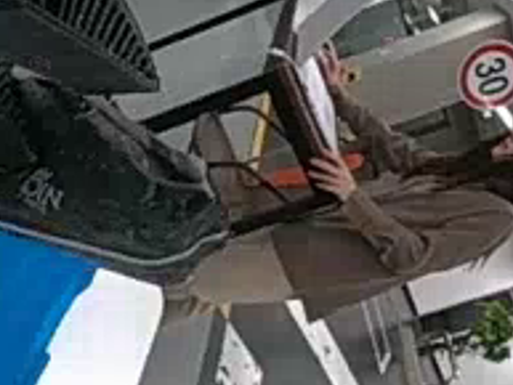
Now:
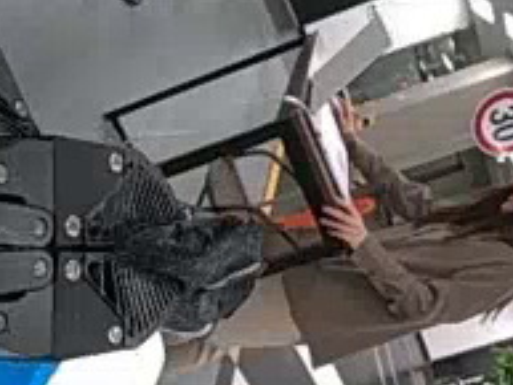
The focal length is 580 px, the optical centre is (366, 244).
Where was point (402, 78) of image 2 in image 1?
[387, 31]
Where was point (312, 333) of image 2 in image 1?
[303, 287]
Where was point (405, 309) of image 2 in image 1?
[396, 258]
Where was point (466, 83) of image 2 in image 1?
[452, 36]
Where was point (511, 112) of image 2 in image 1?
[497, 65]
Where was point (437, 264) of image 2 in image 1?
[425, 215]
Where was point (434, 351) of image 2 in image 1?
[422, 306]
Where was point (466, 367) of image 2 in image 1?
[453, 321]
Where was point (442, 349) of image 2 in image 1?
[430, 304]
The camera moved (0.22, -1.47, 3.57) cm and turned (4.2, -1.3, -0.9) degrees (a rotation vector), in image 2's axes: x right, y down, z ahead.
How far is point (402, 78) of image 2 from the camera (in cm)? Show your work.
Same point in image 1: (387, 31)
Lens distortion: small
With the camera's turn undone = (387, 31) rotated by (-4.2, 1.3, 0.9) degrees = (402, 78)
Parallax in x = 402 - 402 = 0 px, too small to triangulate
Depth ≈ 709.9 cm
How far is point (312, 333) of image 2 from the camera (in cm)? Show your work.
Same point in image 1: (303, 287)
Lens distortion: small
With the camera's turn undone = (303, 287) rotated by (-4.2, 1.3, 0.9) degrees = (315, 329)
Parallax in y = 329 - 333 = -4 px, too small to triangulate
Depth ≈ 148.8 cm
